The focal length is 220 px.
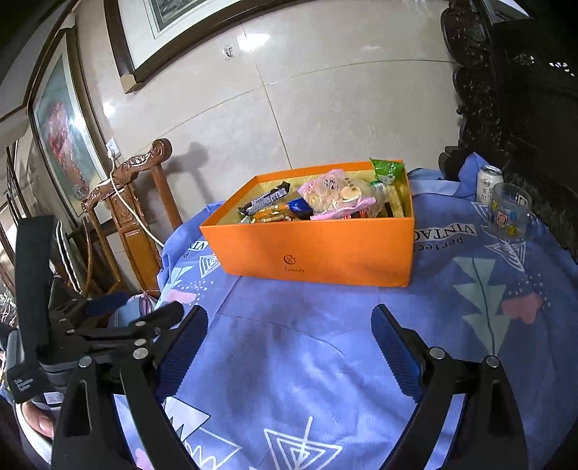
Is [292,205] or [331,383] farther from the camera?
[292,205]

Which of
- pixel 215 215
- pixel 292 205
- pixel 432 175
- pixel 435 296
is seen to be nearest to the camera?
pixel 435 296

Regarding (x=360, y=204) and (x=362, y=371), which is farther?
(x=360, y=204)

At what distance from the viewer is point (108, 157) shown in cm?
60.1

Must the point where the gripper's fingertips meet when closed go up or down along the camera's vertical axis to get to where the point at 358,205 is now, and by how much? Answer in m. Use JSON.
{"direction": "up", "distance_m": 0.085}

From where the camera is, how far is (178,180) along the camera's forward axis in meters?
0.66

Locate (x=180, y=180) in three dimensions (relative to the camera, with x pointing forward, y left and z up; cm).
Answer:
(65.6, 36.9, 22.0)

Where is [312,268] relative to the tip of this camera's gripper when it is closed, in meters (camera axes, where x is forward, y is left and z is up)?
(0.191, -0.030, 0.005)

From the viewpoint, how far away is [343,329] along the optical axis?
0.27 m

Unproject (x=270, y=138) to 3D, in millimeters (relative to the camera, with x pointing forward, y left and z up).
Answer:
(523, 53, 277)

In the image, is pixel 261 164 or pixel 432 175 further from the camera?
pixel 261 164

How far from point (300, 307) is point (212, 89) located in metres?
0.56

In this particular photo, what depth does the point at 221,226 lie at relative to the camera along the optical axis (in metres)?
0.33

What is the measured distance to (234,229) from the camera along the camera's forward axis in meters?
0.32

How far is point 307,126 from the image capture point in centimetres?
48.5

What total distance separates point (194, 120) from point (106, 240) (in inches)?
26.30

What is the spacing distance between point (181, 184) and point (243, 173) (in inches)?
9.50

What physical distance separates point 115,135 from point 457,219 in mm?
1077

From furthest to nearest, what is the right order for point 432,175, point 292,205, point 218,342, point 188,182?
point 188,182 > point 432,175 > point 292,205 > point 218,342

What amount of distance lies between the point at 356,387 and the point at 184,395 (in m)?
0.23

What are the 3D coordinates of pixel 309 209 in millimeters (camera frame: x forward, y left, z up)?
(349, -30, 57)

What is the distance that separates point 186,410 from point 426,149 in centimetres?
70.6

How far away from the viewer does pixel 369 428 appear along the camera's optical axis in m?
0.15

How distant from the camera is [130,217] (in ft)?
2.01

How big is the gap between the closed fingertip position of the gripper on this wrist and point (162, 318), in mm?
94

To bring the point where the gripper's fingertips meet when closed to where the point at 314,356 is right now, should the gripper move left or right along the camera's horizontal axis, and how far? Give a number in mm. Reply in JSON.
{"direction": "right", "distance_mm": 28}

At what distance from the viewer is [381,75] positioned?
362 millimetres
